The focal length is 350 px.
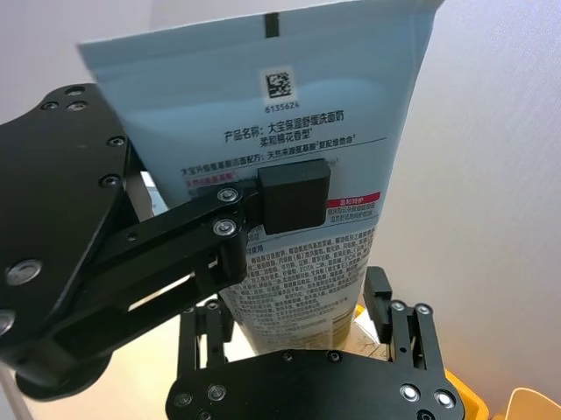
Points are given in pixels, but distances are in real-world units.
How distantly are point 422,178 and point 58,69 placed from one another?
0.589 m

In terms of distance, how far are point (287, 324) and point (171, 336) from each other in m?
0.324

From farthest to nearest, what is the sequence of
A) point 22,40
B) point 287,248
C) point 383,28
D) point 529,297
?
point 22,40 → point 529,297 → point 287,248 → point 383,28

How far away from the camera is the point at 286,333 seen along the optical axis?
0.129 m

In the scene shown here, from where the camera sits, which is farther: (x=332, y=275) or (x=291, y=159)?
(x=332, y=275)

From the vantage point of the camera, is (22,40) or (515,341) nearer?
(515,341)

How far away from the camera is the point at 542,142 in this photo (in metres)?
0.304

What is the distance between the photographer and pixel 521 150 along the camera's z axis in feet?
1.034

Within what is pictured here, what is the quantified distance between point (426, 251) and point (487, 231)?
2.64 inches

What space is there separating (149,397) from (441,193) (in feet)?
1.191

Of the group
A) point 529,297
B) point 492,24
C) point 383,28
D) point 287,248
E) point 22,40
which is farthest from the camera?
point 22,40

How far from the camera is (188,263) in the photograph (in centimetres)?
6.9

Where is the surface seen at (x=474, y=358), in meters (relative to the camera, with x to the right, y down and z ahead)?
(0.212, 0.164, 0.376)

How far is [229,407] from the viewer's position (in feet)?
0.346

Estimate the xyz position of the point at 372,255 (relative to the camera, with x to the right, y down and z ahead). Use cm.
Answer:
(11.3, 5.8, 43.4)

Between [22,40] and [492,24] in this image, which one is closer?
[492,24]

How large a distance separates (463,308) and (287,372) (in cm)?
33.0

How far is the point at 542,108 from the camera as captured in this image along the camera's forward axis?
11.80 inches

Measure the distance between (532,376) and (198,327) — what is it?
1.219ft

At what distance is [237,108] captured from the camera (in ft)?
0.246

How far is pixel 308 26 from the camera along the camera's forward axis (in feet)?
0.224

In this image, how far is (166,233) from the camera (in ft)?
0.230

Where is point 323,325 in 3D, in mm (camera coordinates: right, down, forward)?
(16, 44, 131)
